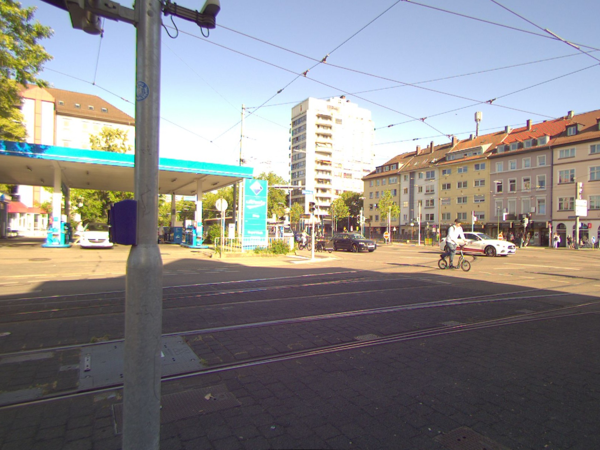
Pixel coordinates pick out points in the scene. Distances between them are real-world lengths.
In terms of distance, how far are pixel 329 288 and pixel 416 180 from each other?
73.3 metres

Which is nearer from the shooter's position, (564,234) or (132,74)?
(132,74)

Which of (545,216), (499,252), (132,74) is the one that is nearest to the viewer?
(132,74)

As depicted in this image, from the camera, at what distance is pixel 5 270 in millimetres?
12092

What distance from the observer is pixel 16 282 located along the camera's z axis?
9.10 m

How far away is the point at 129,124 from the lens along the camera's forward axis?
1.71m

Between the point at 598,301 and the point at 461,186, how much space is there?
65160 mm

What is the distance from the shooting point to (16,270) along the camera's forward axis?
12.2 m

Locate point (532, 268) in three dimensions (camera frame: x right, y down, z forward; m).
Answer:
(8.62, 1.56, 13.57)

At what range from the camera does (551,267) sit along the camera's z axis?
14.1 metres

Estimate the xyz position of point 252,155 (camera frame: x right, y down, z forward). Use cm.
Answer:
(-387, -549, 3055)

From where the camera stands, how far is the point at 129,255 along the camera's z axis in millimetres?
16959

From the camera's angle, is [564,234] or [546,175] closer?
[564,234]

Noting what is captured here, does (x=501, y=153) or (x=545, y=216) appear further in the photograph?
(x=501, y=153)

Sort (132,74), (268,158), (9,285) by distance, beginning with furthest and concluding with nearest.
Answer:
(268,158), (9,285), (132,74)

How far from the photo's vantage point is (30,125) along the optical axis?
159ft

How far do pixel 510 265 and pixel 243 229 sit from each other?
41.1 feet

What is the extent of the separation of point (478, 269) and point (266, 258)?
29.0 ft

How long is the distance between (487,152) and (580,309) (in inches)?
2514

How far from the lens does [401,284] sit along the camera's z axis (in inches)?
363

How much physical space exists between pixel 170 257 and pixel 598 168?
57323mm

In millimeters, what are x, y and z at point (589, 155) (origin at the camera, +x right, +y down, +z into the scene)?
(39652, -9184, 50104)

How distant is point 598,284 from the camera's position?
963 centimetres
